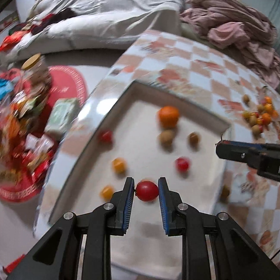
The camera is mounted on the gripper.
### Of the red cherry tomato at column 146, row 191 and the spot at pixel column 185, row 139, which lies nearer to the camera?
the red cherry tomato at column 146, row 191

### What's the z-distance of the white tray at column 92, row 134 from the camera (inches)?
approximately 7.4 inches

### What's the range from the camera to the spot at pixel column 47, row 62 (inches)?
approximately 46.3 inches

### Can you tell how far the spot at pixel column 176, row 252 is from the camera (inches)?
approximately 5.8 inches

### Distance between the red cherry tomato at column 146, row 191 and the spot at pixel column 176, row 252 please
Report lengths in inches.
approximately 5.8 inches

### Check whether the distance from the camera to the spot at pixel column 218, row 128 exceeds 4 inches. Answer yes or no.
yes

